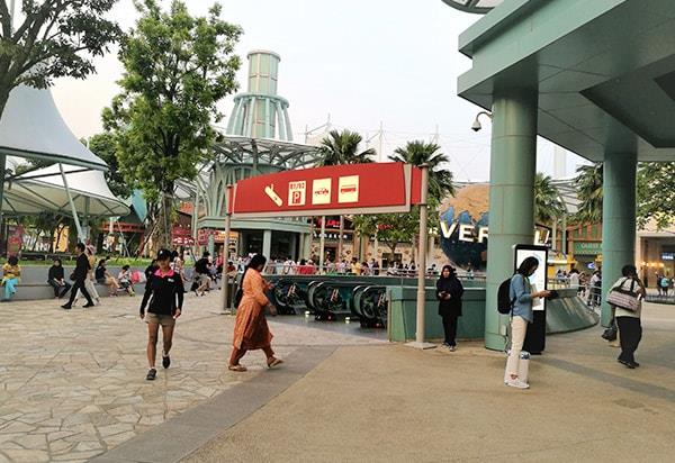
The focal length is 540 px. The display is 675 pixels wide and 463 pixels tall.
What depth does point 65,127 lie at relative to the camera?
2222 centimetres

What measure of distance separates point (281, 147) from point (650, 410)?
41.6 m

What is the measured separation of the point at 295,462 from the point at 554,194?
5645 cm

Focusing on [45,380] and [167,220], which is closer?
[45,380]

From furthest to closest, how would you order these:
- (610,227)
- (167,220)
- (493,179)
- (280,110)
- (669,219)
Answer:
1. (280,110)
2. (669,219)
3. (167,220)
4. (610,227)
5. (493,179)

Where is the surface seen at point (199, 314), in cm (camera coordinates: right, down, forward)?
(-368, 221, 1452)

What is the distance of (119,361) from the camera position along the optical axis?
26.0 feet

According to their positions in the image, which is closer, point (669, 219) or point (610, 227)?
point (610, 227)

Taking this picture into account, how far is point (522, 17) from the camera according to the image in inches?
348

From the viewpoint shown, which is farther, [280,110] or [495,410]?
[280,110]

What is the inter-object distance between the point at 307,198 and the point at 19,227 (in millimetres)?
22403

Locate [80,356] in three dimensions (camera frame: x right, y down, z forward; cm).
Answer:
(-385, 188, 813)

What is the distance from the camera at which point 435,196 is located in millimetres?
35719

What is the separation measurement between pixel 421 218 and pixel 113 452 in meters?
7.14

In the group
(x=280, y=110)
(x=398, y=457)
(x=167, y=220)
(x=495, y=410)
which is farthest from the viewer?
(x=280, y=110)

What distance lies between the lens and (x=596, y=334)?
12898mm

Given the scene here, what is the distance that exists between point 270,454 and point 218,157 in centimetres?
4682

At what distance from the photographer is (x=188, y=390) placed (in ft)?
20.9

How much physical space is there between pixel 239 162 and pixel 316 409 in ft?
148

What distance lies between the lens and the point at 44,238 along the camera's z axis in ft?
178

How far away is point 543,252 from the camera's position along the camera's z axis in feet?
31.1

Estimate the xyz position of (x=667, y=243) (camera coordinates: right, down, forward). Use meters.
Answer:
(30.93, 1.11, 50.91)

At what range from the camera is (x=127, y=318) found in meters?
12.9
